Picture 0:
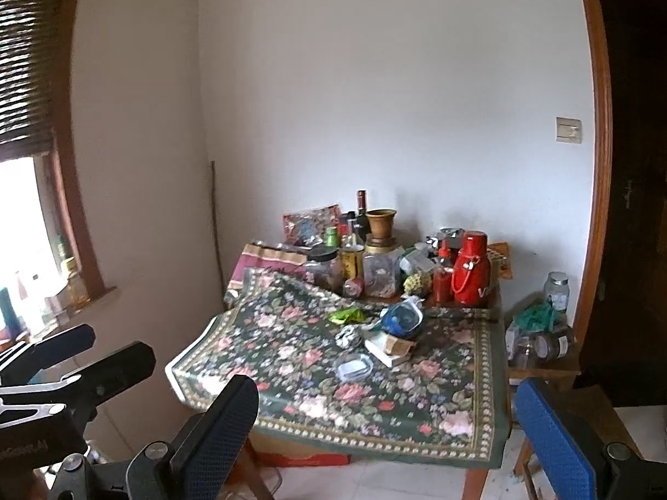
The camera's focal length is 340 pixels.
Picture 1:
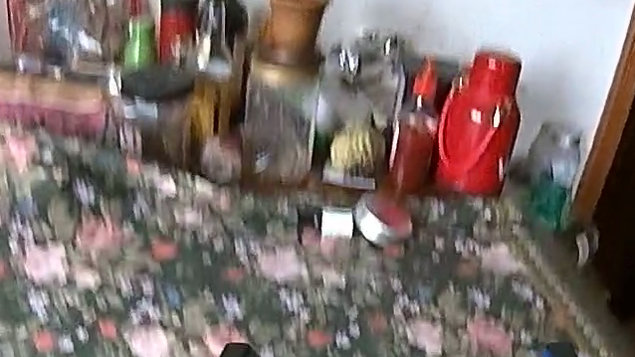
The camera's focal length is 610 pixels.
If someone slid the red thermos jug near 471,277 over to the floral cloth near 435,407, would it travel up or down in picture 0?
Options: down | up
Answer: down
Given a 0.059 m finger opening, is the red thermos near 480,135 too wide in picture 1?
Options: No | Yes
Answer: Yes
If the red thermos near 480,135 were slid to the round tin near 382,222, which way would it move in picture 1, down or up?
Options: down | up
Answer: down
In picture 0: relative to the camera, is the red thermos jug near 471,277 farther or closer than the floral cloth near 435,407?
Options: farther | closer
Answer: farther
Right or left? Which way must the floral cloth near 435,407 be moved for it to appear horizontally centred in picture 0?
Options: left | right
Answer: left
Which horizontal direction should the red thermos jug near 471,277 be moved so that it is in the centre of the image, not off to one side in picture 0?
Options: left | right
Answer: left
